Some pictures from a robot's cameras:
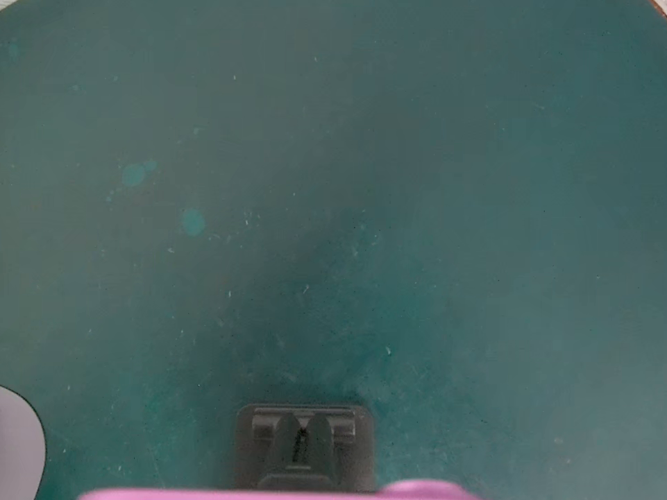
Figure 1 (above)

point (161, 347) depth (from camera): 243 mm.
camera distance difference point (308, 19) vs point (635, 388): 51 mm.
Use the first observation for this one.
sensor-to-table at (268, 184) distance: 269 mm.
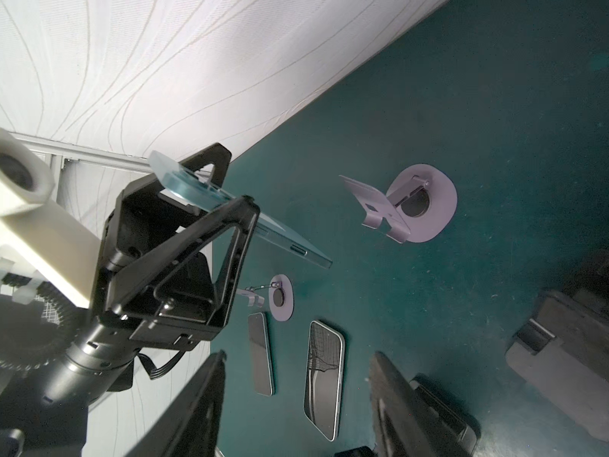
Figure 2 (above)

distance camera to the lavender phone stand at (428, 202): 299 mm.
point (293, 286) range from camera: 485 mm.
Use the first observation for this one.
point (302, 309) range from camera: 251 mm.
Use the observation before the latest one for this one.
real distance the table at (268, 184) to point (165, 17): 121 mm.
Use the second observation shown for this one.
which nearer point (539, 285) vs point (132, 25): Point (539, 285).
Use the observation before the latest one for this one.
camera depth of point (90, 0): 296 mm.
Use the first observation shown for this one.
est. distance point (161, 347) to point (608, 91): 289 mm.
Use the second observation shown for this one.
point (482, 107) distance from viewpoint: 267 mm.
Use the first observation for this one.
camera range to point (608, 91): 292 mm.
